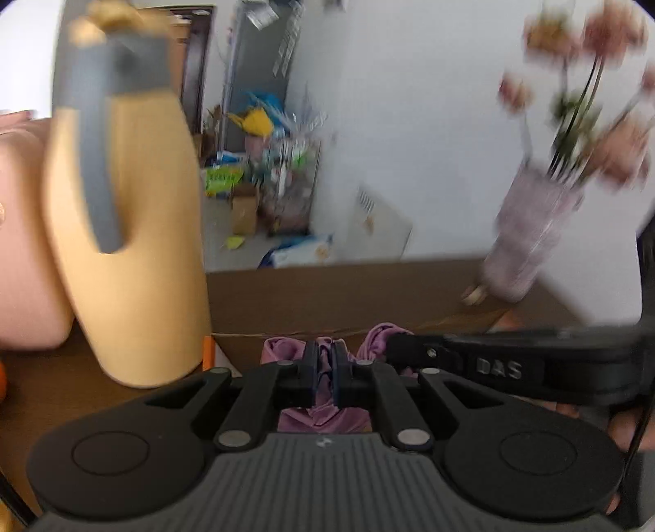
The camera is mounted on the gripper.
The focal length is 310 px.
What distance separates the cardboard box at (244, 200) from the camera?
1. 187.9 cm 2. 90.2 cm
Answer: 1.
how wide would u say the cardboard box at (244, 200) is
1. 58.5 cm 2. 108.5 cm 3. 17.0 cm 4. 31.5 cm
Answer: 3.
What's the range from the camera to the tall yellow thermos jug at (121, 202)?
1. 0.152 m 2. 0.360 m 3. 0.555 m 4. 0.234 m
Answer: 1.
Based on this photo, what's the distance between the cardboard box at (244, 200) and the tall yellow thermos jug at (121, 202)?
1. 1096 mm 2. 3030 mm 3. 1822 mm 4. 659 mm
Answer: 3.
